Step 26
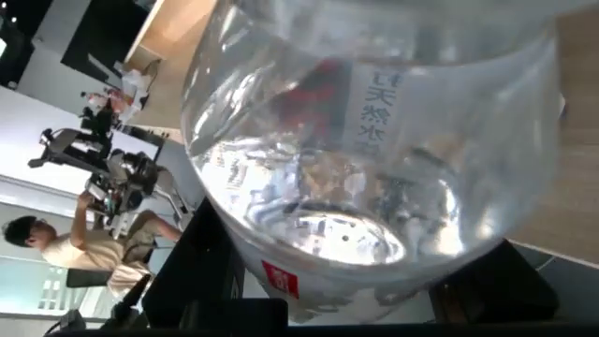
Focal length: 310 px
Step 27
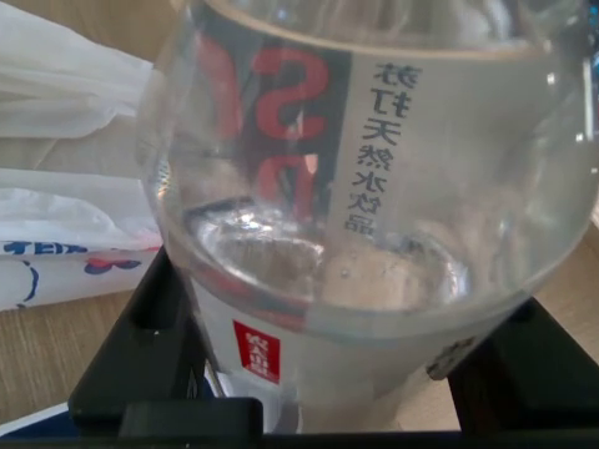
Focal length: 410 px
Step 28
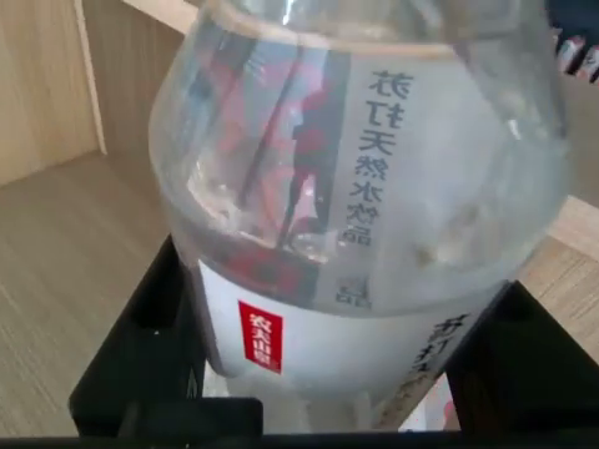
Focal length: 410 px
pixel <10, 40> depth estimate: 40.3 centimetres.
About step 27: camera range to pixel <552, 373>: 7.4 centimetres.
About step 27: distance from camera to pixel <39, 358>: 19.5 centimetres.
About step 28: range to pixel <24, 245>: 42.9 centimetres.
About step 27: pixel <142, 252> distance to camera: 20.7 centimetres.
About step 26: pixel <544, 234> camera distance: 36.7 centimetres.
